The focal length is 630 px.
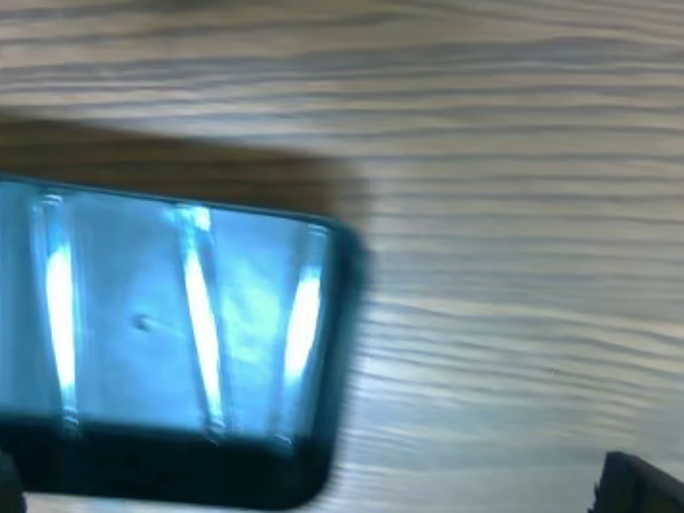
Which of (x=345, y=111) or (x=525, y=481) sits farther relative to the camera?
(x=525, y=481)

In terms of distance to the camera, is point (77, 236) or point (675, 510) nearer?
point (675, 510)

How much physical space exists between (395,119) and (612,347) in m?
0.157

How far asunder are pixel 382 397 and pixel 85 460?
14.3 centimetres

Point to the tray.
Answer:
(127,337)

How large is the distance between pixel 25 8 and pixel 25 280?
111 millimetres

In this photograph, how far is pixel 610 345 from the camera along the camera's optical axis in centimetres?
31.5

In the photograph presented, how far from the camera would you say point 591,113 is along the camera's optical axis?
0.289 metres

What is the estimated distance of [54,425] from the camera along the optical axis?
0.920 feet

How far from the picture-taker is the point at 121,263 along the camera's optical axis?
0.886 ft

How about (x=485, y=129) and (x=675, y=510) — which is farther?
(x=485, y=129)

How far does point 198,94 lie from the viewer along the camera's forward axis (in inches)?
10.35

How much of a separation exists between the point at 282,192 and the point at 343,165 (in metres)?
0.029

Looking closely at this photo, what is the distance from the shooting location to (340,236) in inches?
11.14

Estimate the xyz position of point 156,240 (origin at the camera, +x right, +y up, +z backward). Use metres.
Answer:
(-0.081, 0.007, -0.270)

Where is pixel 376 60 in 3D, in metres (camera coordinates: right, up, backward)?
(0.014, 0.082, -0.271)

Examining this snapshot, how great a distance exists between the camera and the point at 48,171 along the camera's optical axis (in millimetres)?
259

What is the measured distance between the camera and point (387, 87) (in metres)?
0.273
